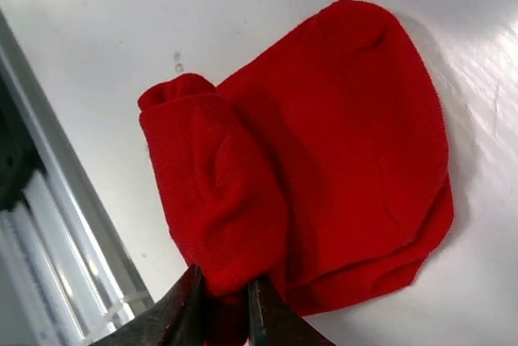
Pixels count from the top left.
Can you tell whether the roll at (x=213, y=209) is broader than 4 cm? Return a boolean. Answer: true
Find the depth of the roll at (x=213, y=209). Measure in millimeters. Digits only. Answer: 121
